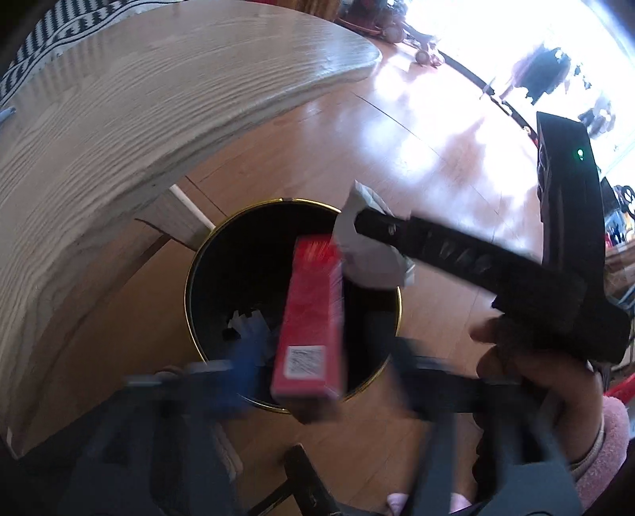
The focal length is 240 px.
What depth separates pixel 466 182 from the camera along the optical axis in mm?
899

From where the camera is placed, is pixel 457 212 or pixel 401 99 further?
pixel 401 99

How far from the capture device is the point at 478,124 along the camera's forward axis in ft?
4.252

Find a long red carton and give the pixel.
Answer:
[311, 318]

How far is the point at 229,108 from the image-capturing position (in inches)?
3.65

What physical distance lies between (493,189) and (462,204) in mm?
384

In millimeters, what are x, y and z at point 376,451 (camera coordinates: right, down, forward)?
(136, 456, 427)

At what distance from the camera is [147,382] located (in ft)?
0.201

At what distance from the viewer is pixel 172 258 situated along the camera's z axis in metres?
0.487

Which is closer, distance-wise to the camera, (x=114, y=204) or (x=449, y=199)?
(x=114, y=204)

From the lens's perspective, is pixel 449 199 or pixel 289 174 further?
pixel 449 199

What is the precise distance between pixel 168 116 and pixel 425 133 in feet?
3.832

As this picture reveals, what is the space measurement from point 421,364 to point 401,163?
33.74 inches

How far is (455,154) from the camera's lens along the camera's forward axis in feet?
3.177

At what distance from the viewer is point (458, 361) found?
1.848 ft

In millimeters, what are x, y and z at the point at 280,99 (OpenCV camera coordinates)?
(-19, -79, 104)

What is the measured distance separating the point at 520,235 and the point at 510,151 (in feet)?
3.184

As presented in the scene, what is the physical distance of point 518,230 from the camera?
0.928 metres
